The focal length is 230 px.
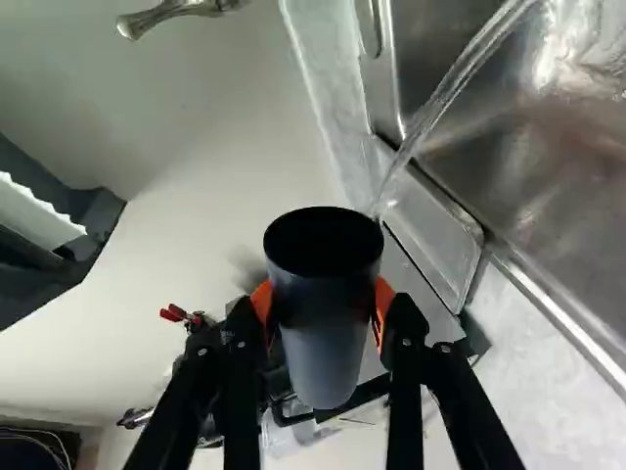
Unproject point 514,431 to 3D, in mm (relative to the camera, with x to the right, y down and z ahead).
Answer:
(387, 378, 457)

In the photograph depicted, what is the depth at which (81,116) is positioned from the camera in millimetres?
365

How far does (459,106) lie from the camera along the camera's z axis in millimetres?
346

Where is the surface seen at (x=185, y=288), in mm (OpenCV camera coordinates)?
(-412, 134, 704)

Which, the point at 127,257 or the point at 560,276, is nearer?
the point at 560,276

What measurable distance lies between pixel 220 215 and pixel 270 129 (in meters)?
0.236

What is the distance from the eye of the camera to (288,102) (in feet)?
1.439

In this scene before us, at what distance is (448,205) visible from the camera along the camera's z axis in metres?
0.286

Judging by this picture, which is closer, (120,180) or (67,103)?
(67,103)

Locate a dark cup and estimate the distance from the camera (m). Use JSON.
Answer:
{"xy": [324, 361], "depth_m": 0.158}

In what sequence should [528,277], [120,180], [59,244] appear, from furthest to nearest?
1. [120,180]
2. [59,244]
3. [528,277]

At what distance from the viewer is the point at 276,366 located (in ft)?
1.997

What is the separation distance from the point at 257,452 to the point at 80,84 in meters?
0.531

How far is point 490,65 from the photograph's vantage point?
0.317m

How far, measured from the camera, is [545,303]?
9.16 inches

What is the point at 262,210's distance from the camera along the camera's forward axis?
1.929 ft

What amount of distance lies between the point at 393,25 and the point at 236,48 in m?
0.244

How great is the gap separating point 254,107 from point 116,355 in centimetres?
101.7
